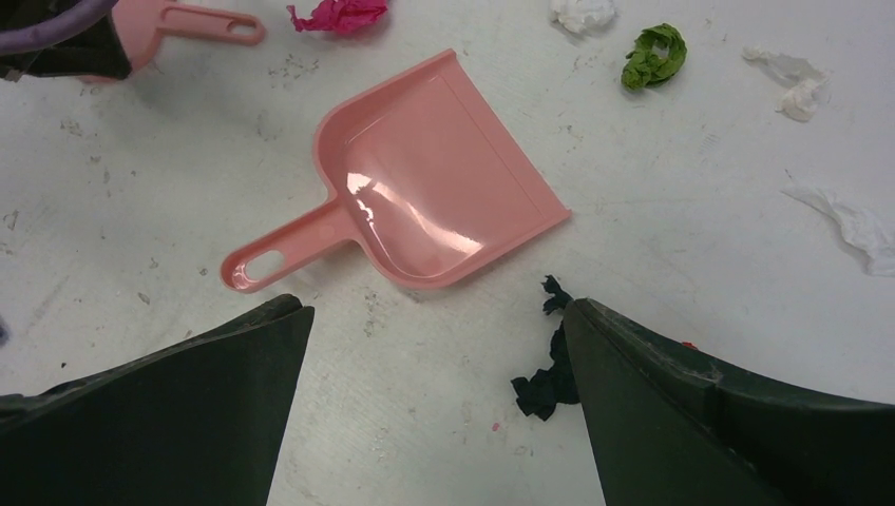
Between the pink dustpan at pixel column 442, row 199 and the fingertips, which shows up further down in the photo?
the fingertips
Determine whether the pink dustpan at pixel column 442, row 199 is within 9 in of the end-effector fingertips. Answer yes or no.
yes
